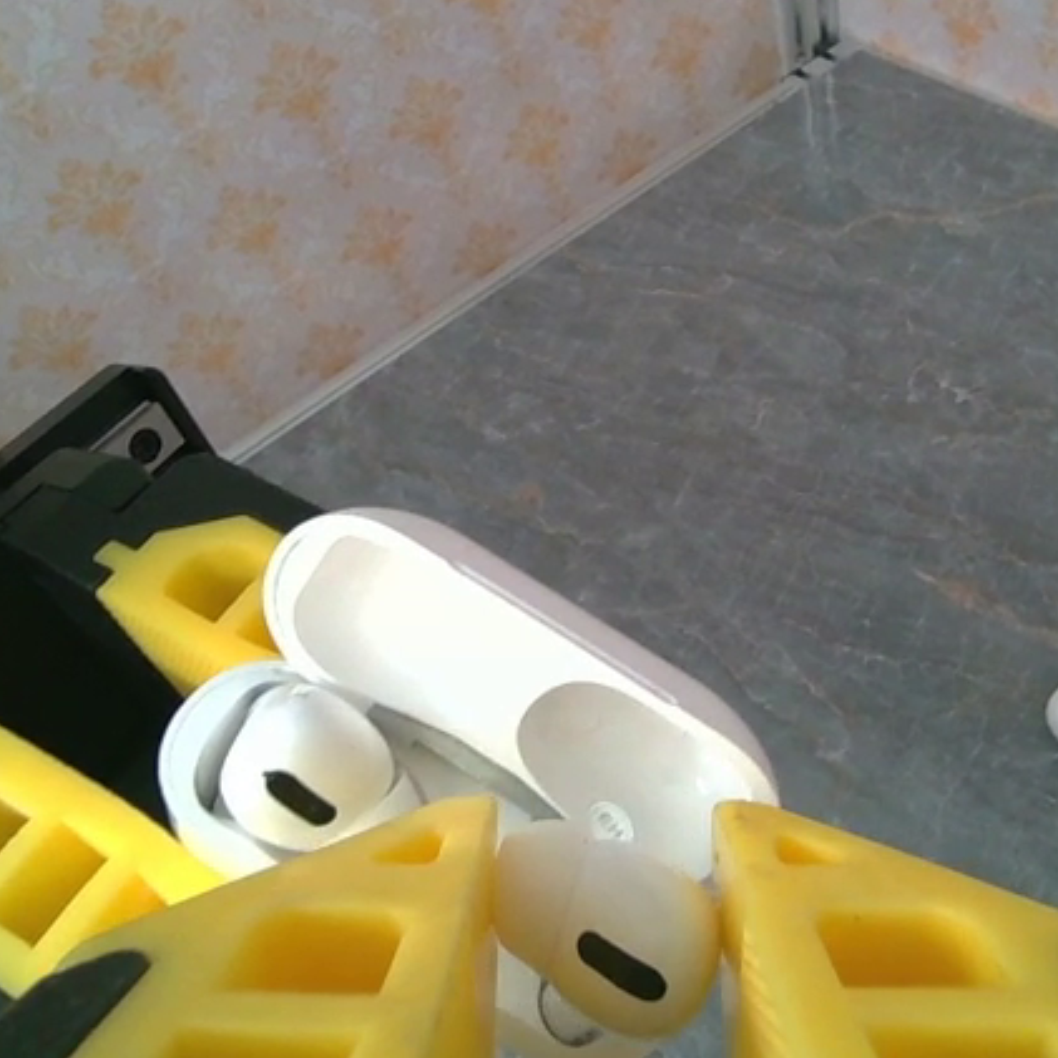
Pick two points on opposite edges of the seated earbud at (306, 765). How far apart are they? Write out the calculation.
True span ≈ 1.5 cm
Edge pixels: (249, 833), (355, 709)
Span in pixels = √((355 − 249)² + (833 − 709)²) = 163 px
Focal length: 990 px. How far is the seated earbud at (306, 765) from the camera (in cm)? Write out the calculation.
Depth = focal length × true span ÷ span in pixels = 990 × 1.5 ÷ 163 = 9.1 cm
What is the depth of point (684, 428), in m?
0.571
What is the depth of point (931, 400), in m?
0.539
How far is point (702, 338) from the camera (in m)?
0.613
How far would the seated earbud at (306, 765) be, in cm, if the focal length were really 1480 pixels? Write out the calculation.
Depth = focal length × true span ÷ span in pixels = 1480 × 1.5 ÷ 163 = 13.6 cm
